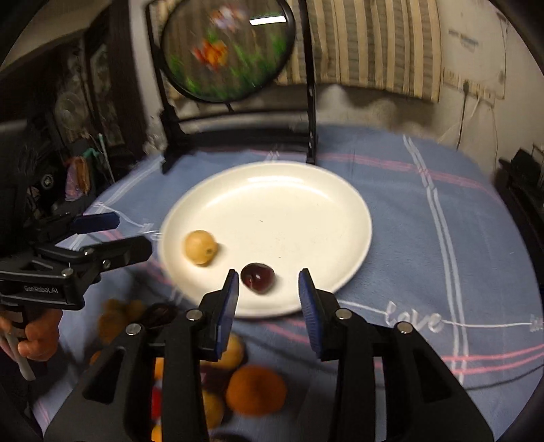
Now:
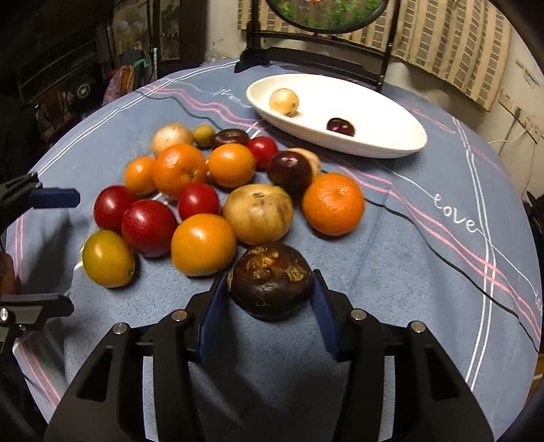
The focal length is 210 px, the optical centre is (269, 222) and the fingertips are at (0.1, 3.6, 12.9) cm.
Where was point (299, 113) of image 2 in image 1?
[221, 248]
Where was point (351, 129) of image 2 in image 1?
[270, 279]
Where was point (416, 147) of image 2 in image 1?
[359, 261]
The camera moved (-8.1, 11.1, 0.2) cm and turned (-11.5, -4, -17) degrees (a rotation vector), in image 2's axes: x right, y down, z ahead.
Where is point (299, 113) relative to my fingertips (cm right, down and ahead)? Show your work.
Same point in image 1: (221, 248)
Lens distortion: too large to triangulate
Estimated depth ≈ 25.2 cm
Right of the camera ≈ 4.0 cm
Down from the camera ≈ -14.5 cm
From the fingertips = (right, down, depth) − fingertips = (4.0, -14.5, 25.2) − (0.1, 3.6, 12.9) = (3.9, -18.1, 12.3) cm
Would the fingertips close on that exact spot? no
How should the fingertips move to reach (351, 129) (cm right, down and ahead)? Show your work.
Same point in image 1: (270, 279)
Lens distortion: too large to triangulate
Estimated depth ≈ 19.0 cm
Right of the camera ≈ 8.5 cm
Down from the camera ≈ -9.6 cm
From the fingertips = (right, down, depth) − fingertips = (8.5, -9.6, 19.0) − (0.1, 3.6, 12.9) = (8.4, -13.2, 6.1) cm
Would the fingertips close on that exact spot? no
